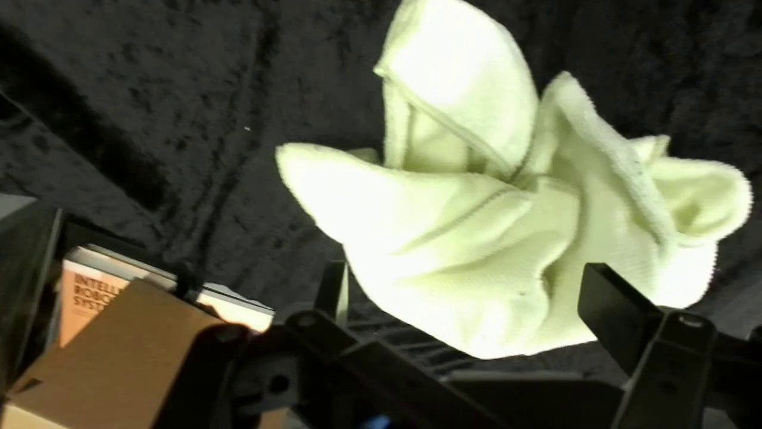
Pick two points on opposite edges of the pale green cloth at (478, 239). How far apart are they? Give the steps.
True span ≈ 15.4 cm
Edge pixels: (423, 330), (577, 81)
Span in pixels = √((577 - 423)² + (330 - 81)²) = 293 px
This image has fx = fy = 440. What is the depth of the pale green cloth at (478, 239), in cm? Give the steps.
Depth = focal length × true span / span in pixels = 440 × 15.4 / 293 = 23.1 cm
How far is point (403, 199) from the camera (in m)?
0.21
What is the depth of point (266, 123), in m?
0.26
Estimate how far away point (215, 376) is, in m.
0.09
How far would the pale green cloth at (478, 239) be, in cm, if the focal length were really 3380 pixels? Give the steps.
Depth = focal length × true span / span in pixels = 3380 × 15.4 / 293 = 177.7 cm
